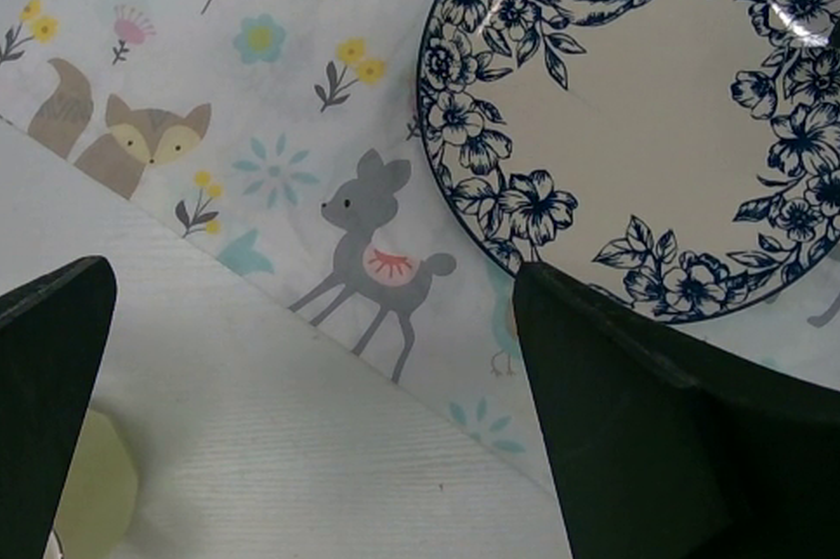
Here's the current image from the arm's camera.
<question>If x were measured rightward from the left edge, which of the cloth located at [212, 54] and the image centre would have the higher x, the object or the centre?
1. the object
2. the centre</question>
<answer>2. the centre</answer>
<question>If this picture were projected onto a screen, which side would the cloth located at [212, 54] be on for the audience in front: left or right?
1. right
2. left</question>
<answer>2. left</answer>
